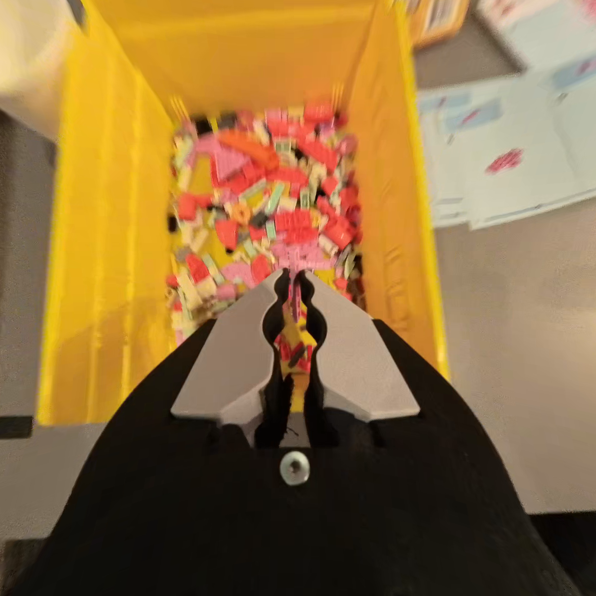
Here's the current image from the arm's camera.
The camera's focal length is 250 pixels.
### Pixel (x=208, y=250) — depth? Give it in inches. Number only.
9.6

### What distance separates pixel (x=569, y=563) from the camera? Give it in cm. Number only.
25.2

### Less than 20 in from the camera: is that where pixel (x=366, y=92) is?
Yep.

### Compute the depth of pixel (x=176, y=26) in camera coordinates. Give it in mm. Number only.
187

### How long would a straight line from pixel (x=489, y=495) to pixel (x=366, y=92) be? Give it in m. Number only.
0.260

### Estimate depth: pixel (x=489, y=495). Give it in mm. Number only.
50

